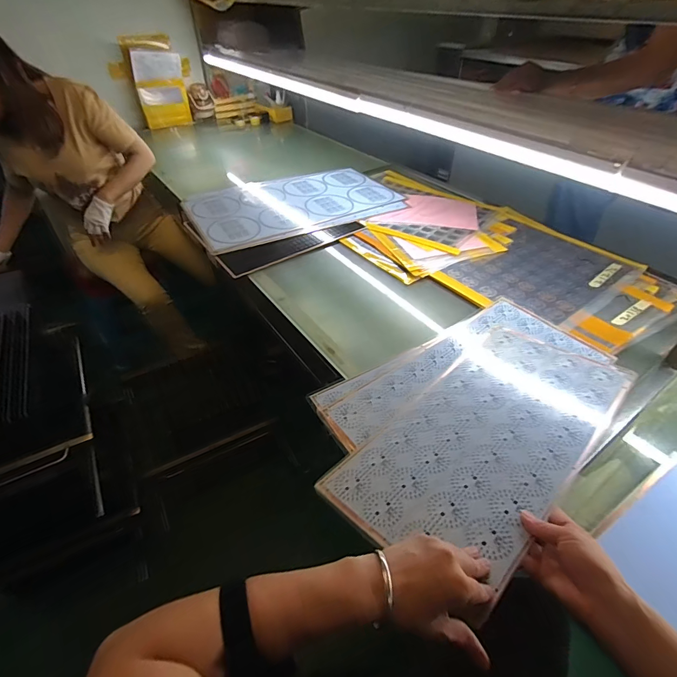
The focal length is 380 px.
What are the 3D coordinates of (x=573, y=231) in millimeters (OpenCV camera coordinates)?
(916, -415, 1492)

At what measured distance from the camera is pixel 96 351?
167.1 centimetres

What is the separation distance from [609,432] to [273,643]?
0.56m

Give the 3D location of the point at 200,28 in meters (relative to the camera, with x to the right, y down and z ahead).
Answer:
(-0.707, -1.588, 1.964)

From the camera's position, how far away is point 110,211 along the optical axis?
4.455 ft

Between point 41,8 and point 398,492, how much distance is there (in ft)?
8.08

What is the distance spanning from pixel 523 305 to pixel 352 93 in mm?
821

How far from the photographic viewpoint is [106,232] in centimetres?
136.3

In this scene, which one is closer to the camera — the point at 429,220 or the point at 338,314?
the point at 338,314

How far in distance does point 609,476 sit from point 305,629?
0.49 meters

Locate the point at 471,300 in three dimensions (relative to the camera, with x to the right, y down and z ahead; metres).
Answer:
(0.298, -0.085, 0.859)

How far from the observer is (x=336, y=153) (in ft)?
7.30

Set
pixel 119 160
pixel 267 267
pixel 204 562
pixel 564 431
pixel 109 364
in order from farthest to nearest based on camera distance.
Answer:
pixel 109 364 → pixel 119 160 → pixel 204 562 → pixel 267 267 → pixel 564 431

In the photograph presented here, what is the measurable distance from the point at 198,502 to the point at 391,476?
86.7cm

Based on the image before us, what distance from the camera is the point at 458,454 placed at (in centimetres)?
54.3

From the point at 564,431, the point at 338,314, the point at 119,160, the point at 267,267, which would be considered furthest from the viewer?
the point at 119,160

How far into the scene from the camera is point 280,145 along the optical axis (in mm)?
2353

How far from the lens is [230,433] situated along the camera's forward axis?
1.28 metres

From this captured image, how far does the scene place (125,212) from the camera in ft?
4.79

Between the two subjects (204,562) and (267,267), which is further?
(204,562)

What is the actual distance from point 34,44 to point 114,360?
4.771 feet

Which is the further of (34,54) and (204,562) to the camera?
(34,54)

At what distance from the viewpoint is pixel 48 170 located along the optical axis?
3.969 ft
